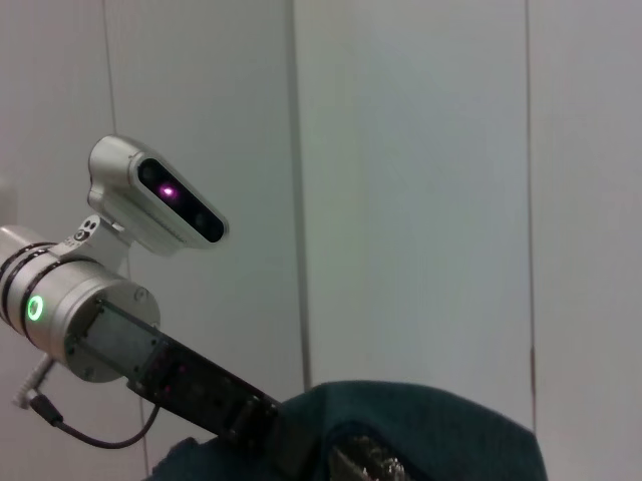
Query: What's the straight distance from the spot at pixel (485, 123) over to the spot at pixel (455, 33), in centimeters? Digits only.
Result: 10.8
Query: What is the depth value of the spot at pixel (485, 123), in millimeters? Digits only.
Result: 581
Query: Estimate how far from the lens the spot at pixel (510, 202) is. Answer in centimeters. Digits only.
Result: 55.3
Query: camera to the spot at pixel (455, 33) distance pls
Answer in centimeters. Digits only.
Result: 62.0
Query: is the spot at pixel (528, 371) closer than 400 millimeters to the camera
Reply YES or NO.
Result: NO
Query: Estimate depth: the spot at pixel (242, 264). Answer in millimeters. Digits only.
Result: 1203
